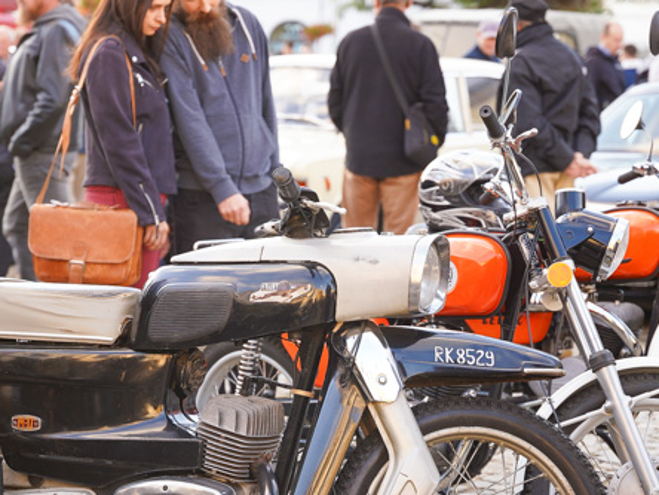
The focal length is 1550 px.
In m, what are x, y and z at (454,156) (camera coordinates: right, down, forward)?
(0.43, -0.31, 5.34)

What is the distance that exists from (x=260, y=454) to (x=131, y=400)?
0.36 meters

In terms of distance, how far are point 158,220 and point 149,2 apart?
82 cm

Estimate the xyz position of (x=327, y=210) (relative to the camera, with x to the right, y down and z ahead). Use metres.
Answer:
(-0.01, -0.10, 4.03)

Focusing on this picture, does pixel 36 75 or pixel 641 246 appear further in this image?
pixel 36 75

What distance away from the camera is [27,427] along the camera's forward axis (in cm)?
398

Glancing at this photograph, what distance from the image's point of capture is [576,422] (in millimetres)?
4426

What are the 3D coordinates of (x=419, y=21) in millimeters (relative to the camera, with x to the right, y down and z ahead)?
(1262, -3171, 21990)

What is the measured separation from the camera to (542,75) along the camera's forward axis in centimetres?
896

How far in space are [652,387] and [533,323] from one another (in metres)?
0.65

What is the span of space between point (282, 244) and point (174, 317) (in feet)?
1.12

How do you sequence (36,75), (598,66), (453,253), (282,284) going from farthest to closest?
(598,66)
(36,75)
(453,253)
(282,284)

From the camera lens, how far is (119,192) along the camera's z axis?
5.80m

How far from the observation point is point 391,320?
4132mm

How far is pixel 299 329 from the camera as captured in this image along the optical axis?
3.88 m

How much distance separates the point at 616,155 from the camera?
10807 millimetres

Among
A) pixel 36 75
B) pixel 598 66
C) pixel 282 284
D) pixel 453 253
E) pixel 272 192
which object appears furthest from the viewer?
pixel 598 66

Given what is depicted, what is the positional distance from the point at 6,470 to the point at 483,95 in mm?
8648

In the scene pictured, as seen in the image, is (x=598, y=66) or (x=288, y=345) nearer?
(x=288, y=345)

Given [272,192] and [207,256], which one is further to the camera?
[272,192]

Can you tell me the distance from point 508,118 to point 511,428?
1364mm

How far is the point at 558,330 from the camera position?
4.94 metres

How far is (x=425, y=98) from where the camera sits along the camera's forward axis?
890 centimetres
